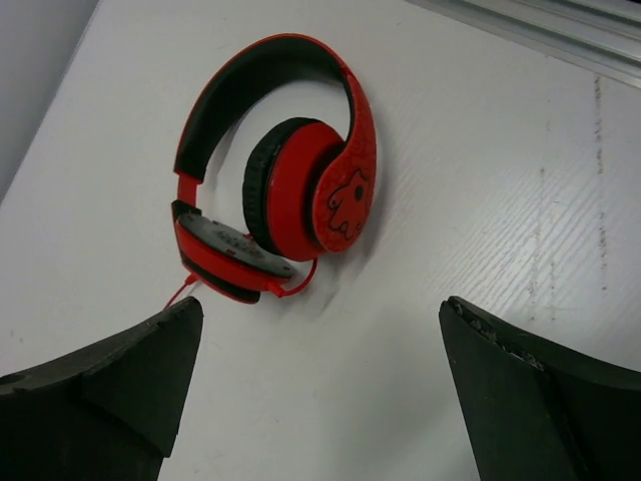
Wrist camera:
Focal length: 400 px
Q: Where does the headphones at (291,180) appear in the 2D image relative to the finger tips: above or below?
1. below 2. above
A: 2
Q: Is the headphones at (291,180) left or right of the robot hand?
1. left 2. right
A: 1
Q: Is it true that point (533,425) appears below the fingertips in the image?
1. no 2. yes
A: 2
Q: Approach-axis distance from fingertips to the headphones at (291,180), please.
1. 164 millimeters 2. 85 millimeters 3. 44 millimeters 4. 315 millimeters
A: 2
